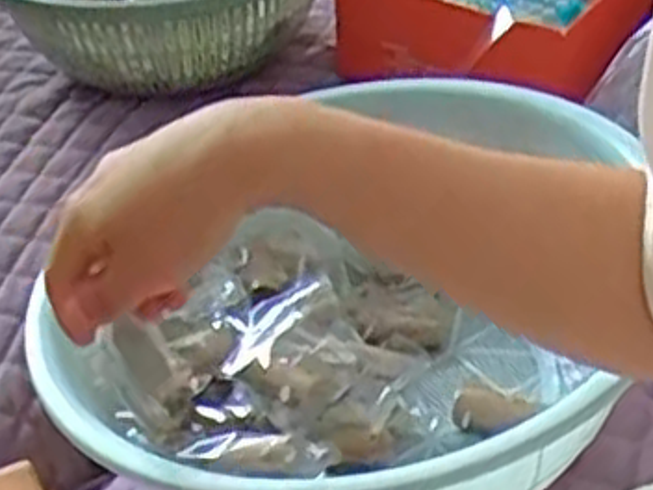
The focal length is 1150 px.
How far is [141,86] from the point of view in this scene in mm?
817

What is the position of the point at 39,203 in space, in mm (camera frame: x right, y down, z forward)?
(-194, -28, 782)

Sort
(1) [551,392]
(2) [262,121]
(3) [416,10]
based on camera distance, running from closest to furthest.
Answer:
1. (2) [262,121]
2. (1) [551,392]
3. (3) [416,10]

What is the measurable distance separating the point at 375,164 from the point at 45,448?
36.3cm

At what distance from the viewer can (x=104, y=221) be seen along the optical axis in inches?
16.99

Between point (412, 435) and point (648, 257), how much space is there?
24.4 centimetres

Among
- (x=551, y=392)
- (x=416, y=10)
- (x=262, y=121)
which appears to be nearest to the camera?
(x=262, y=121)

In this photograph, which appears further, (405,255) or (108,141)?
(108,141)

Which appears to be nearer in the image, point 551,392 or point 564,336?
point 564,336

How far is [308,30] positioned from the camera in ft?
2.926

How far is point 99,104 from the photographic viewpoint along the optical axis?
85.1 cm

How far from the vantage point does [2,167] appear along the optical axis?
2.700ft

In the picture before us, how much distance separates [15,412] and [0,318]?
64 millimetres

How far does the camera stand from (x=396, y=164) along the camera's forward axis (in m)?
0.407

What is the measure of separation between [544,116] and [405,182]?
258 mm

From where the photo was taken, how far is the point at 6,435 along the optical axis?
2.225 feet

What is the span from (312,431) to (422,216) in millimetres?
203

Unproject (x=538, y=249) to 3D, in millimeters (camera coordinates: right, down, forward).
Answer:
(77, 2, 416)

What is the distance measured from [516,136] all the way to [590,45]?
0.505 ft

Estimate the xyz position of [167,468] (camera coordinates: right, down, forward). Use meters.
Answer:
(-0.065, 0.092, 0.473)

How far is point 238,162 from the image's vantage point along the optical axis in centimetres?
39.8

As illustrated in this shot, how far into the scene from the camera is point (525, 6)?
0.815 m
